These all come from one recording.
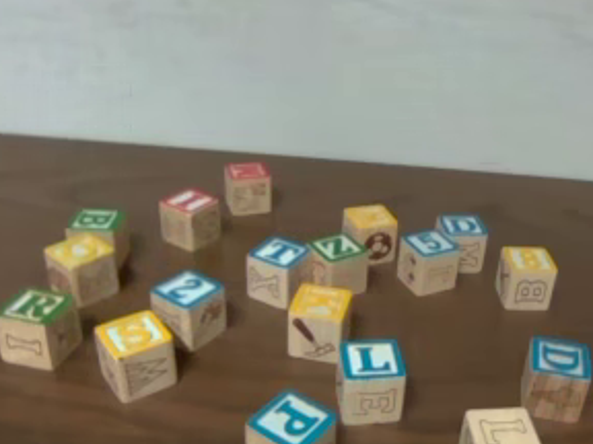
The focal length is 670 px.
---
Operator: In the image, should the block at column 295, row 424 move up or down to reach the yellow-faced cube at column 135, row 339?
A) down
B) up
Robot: B)
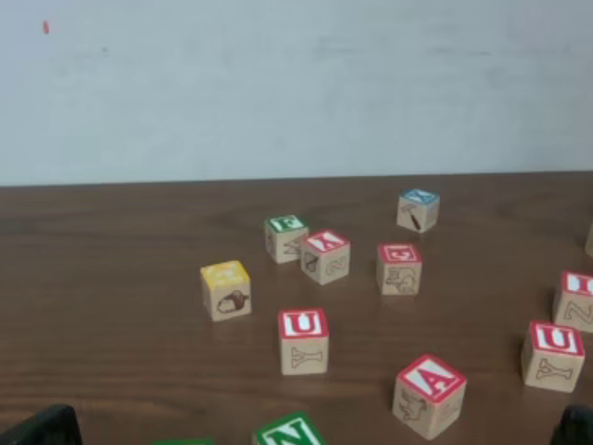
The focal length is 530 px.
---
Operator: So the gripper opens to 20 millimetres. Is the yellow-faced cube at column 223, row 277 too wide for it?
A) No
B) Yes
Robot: B)
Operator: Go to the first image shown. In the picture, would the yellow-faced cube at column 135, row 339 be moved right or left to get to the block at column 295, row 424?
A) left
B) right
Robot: B)
